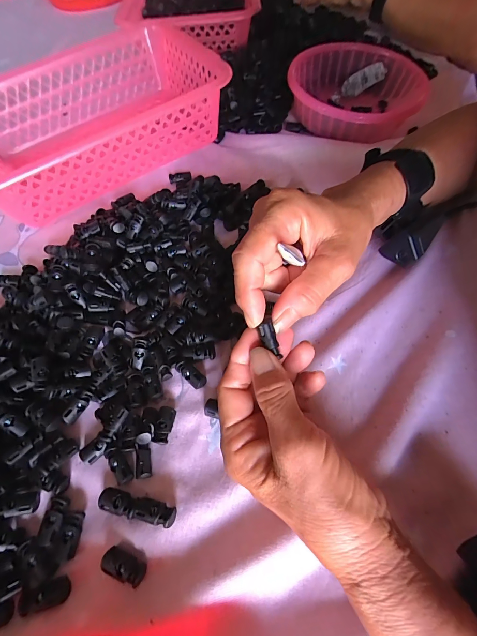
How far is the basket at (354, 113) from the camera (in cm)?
40.4
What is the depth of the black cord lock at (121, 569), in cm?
19.4
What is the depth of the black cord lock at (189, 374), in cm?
25.4
